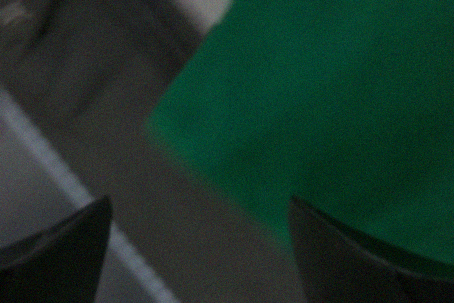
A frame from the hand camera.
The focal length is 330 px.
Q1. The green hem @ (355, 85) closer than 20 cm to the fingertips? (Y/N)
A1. Y

